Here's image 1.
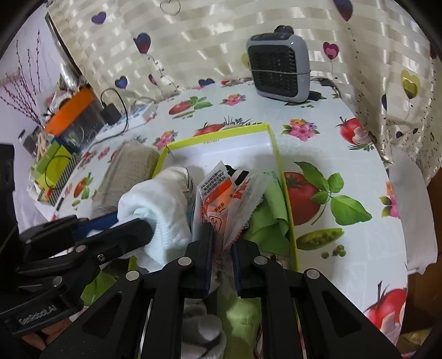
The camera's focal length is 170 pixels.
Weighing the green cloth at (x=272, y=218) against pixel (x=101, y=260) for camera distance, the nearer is pixel (x=101, y=260).
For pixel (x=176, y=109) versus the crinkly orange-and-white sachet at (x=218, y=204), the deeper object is pixel (x=176, y=109).
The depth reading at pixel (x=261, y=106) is 29.3 cm.
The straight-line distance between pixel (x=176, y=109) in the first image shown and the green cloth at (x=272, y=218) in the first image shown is 38.0 cm.
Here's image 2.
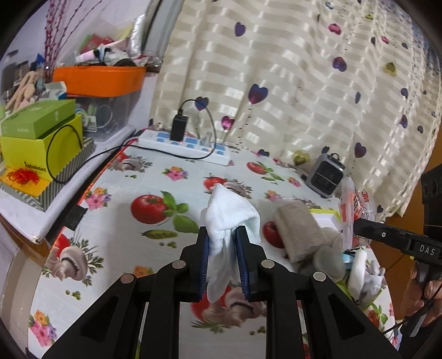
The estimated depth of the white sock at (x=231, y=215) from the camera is 11.6 cm.
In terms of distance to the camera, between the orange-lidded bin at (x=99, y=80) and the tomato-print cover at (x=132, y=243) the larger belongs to the orange-lidded bin.
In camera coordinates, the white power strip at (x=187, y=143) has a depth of 45.1 cm.
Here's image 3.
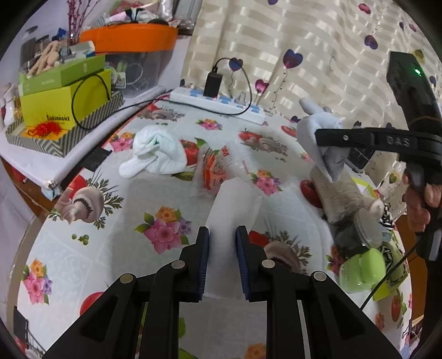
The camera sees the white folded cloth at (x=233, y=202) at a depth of 13.8 cm.
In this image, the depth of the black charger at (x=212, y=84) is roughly 37.8 cm.
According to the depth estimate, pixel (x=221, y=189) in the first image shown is 13.0 cm from the camera.
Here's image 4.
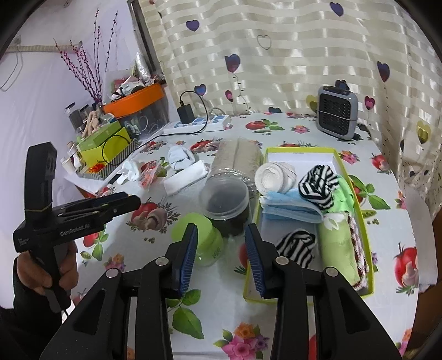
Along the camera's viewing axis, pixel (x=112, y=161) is 53.3 cm out.
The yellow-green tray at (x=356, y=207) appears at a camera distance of 18.4 cm.
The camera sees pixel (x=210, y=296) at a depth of 18.3 cm.
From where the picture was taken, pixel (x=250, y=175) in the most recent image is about 25.5 cm away.
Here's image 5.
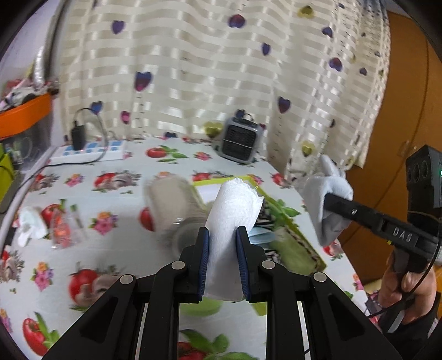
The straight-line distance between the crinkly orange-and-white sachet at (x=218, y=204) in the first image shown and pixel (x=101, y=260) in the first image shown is 9.0 cm.
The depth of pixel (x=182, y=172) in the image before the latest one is 36.1 cm.
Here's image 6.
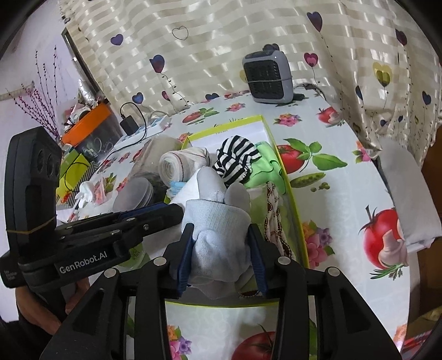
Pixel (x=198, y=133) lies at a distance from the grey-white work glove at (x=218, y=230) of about 24.9 cm.
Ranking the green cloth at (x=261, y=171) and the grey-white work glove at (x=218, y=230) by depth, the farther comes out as the green cloth.
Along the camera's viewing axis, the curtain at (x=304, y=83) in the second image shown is 42.3 cm out.
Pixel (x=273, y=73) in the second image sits 40.2 cm from the camera.
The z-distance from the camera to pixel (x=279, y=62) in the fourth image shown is 40.3 cm.
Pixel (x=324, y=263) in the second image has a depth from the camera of 21.3 cm.
